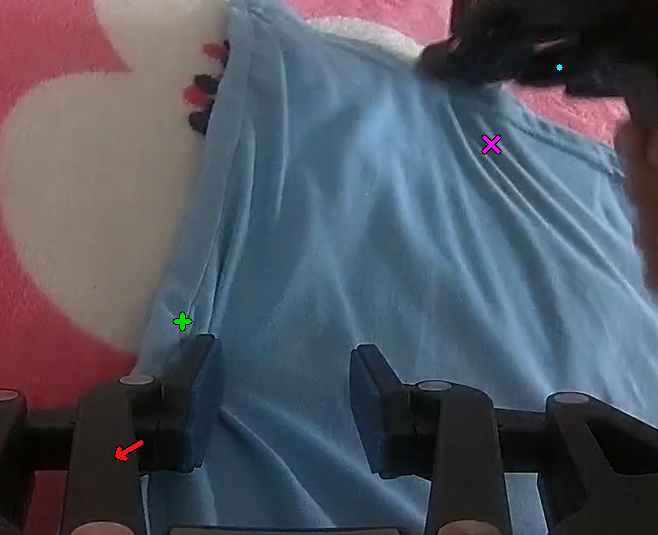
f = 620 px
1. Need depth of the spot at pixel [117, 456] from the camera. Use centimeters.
7.9 cm.
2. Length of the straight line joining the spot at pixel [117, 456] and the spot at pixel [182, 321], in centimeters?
8.0 cm.
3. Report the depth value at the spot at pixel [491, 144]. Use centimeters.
27.3 cm.
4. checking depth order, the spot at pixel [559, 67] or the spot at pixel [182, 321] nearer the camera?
The spot at pixel [182, 321].
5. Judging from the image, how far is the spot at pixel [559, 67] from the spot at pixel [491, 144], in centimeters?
5.9 cm.
